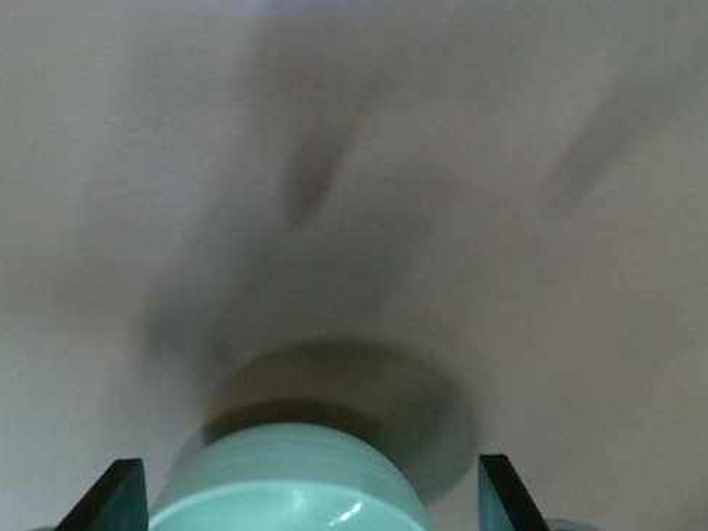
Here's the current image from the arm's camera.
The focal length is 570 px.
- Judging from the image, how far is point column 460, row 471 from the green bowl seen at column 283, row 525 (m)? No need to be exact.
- The estimated distance from the green bowl seen at column 283, row 525 to point column 460, row 471 is 0.09 m.
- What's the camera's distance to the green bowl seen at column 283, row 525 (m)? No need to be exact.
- The green bowl seen at column 283, row 525 appears at a camera distance of 0.28 m.
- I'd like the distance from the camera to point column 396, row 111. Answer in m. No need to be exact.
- Point column 396, row 111 is at a depth of 0.19 m.
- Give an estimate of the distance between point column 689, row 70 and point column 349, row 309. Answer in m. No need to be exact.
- distance from point column 689, row 70 to point column 349, row 309 is roughly 0.15 m
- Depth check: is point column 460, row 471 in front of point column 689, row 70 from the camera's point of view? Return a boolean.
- false
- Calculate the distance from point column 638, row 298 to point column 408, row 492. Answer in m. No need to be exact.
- Between point column 638, row 298 and point column 408, row 492, the distance is 0.12 m.
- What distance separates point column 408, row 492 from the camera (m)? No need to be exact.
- From where the picture was taken, point column 408, row 492 is about 0.23 m away.
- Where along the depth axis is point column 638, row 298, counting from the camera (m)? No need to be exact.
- Point column 638, row 298 has a depth from the camera of 0.23 m.
